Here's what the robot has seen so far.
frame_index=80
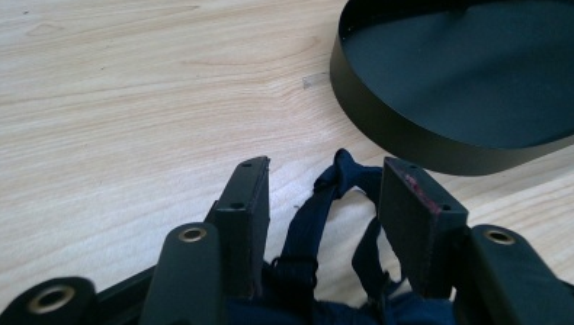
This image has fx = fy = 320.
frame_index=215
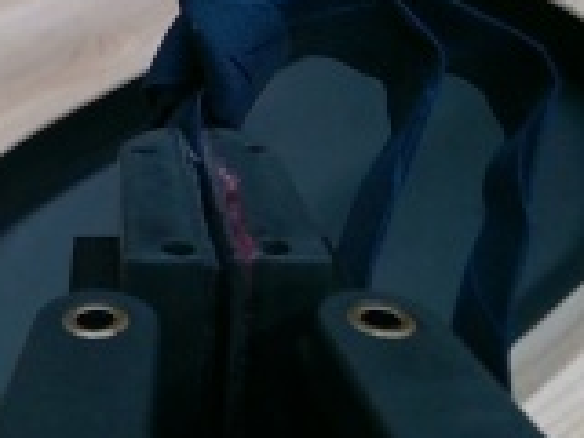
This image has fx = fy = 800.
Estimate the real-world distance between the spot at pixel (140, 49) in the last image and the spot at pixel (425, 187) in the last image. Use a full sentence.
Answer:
The actual distance between the spot at pixel (140, 49) in the last image and the spot at pixel (425, 187) in the last image is close to 13.5 centimeters.
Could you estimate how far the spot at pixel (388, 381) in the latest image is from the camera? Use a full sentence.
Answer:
The camera sees the spot at pixel (388, 381) in the latest image at a depth of 6.8 centimeters.
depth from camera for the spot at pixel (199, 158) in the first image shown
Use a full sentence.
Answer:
The distance between the lens and the spot at pixel (199, 158) in the first image shown is 17.3 centimeters.
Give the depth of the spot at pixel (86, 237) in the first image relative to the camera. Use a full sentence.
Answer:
From the look of it, the spot at pixel (86, 237) in the first image is 14.7 centimeters from the camera.
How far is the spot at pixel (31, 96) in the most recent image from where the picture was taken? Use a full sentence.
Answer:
The distance from the camera to the spot at pixel (31, 96) in the most recent image is 31.9 centimeters.
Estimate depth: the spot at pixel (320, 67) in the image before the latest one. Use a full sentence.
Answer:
The camera sees the spot at pixel (320, 67) in the image before the latest one at a depth of 21.8 centimeters.
